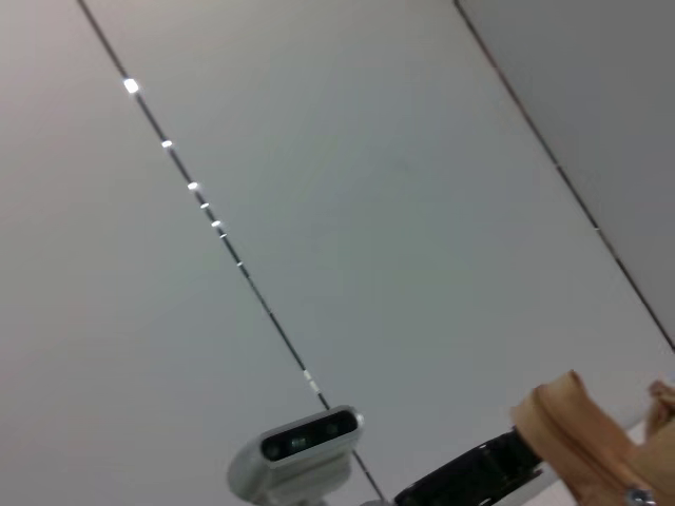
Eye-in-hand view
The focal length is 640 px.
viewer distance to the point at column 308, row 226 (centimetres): 80.9
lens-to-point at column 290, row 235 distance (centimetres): 80.5
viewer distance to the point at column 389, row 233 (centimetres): 82.0
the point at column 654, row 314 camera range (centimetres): 84.0
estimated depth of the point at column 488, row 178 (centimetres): 84.8
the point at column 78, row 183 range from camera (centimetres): 78.2
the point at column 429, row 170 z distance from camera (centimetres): 83.9
